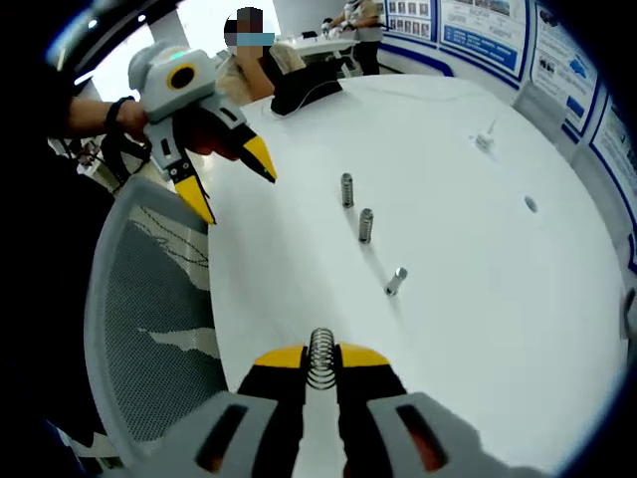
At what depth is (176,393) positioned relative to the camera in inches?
6.69

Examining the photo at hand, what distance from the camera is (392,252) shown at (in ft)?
0.838

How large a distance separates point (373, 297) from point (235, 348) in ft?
0.594

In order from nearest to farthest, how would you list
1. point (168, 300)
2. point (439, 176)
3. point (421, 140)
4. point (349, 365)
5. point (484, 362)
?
point (349, 365) < point (484, 362) < point (168, 300) < point (439, 176) < point (421, 140)

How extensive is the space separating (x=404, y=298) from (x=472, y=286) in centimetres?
9.8

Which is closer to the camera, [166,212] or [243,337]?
[243,337]

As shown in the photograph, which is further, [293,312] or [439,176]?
[439,176]

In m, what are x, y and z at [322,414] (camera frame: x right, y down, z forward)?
(0.001, 0.185, 0.176)

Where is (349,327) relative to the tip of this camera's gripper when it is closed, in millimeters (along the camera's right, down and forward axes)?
(27, 28, 96)

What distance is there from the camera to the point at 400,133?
370 mm

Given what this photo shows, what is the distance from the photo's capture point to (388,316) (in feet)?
0.723

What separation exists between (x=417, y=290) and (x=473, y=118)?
557 millimetres

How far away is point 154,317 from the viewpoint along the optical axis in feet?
0.680

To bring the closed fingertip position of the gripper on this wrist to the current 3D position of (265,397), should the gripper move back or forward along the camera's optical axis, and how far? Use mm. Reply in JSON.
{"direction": "back", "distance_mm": 69}

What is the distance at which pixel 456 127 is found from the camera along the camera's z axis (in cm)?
37.3

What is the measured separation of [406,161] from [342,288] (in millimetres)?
250

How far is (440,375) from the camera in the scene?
6.94 inches

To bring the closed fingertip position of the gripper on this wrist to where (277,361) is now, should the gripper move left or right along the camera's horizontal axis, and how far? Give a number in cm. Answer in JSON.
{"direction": "left", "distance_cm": 2.4}

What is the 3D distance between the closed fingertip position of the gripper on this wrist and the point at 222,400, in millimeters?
86

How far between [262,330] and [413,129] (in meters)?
0.469

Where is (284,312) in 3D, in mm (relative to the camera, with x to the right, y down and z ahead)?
(-46, 78, 239)

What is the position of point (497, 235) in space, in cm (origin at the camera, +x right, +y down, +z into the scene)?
(27.0, -1.7, 24.1)

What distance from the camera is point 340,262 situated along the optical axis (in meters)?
0.259

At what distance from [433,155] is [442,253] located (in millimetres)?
207

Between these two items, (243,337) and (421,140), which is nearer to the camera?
(243,337)

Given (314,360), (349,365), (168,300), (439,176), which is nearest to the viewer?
(349,365)

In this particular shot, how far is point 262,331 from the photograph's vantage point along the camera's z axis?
230 mm
